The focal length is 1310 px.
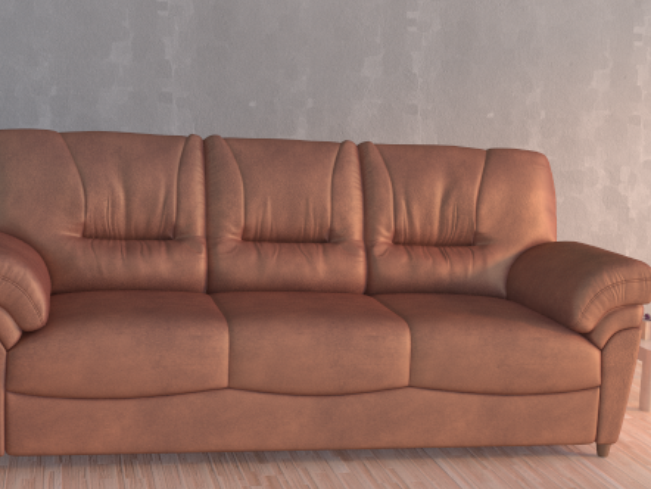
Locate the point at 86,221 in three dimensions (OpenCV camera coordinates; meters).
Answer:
(-0.80, -0.07, 4.46)

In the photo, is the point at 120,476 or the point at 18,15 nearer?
the point at 120,476

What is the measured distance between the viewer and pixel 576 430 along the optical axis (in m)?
4.15

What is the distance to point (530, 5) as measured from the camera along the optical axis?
5752mm

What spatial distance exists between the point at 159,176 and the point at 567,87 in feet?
7.06

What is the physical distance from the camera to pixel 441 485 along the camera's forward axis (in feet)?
12.6

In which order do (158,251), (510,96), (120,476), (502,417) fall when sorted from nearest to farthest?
(120,476), (502,417), (158,251), (510,96)

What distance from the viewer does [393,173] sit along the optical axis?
472 cm

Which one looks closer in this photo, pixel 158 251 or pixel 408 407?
pixel 408 407

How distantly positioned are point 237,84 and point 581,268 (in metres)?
1.94

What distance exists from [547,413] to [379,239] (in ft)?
3.03

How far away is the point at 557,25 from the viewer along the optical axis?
579 centimetres

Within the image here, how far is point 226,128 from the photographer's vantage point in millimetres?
5562

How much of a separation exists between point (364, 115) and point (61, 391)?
230cm

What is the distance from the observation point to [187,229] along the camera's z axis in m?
4.52

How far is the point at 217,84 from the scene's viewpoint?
553cm

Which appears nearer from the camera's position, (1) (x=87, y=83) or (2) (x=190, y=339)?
(2) (x=190, y=339)

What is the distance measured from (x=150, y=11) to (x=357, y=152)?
4.05 ft

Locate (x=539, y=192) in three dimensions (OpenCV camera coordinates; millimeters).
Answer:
(792, -193, 4810)

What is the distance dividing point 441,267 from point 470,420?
2.35 ft

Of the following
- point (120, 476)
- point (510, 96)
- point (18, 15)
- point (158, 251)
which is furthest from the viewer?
point (510, 96)

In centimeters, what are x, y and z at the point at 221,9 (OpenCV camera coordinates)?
(-42, -96, 550)

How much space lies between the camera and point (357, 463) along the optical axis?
4044 mm
